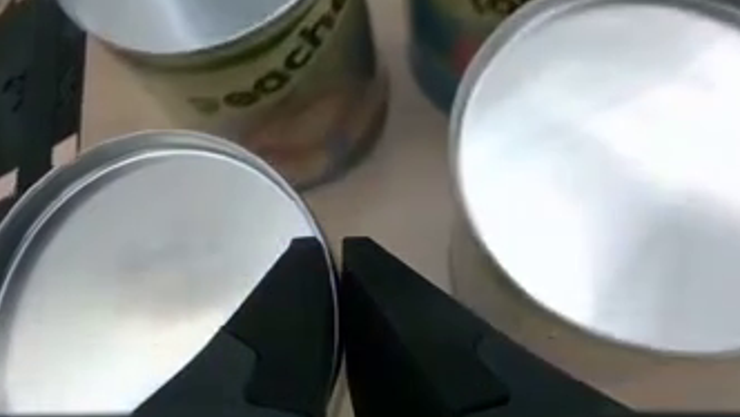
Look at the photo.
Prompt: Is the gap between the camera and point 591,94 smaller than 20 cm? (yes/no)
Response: yes

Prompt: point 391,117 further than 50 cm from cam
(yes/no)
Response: no

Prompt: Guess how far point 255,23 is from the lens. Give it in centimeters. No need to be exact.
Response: about 14 cm

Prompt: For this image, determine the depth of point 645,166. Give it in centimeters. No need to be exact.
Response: about 13 cm

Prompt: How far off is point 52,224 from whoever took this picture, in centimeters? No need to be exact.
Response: about 13 cm

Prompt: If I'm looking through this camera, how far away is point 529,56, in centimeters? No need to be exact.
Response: about 14 cm

